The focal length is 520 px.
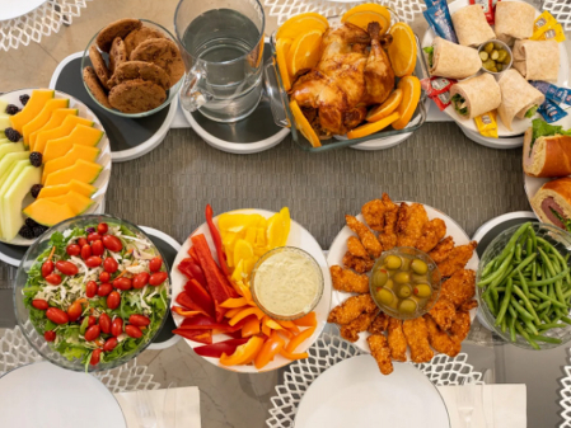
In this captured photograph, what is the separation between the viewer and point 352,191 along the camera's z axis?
4.57 feet

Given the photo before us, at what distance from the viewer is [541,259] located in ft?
4.06

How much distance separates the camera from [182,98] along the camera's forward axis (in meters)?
1.21

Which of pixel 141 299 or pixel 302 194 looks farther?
pixel 302 194

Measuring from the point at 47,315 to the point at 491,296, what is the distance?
1006 mm

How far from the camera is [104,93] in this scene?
124 cm

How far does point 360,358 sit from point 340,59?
74 cm

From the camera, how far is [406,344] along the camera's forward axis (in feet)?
4.04

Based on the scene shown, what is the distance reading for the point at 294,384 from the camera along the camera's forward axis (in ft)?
4.62

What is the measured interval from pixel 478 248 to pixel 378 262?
29 centimetres

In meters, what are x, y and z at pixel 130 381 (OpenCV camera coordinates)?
(-0.41, 0.44, 1.39)

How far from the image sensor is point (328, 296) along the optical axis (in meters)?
1.26

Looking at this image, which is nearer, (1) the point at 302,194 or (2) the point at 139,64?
(2) the point at 139,64

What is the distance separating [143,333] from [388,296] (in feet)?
1.84

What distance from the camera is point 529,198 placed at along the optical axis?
51.3 inches

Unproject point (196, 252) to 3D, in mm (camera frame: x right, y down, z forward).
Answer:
(-208, 90, 1239)

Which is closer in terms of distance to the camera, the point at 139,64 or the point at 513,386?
the point at 139,64

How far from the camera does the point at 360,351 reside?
4.44 ft

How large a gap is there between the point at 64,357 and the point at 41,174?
1.40 ft

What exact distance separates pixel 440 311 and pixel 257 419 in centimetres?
59

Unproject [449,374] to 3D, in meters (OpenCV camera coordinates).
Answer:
(0.44, 0.43, 1.39)
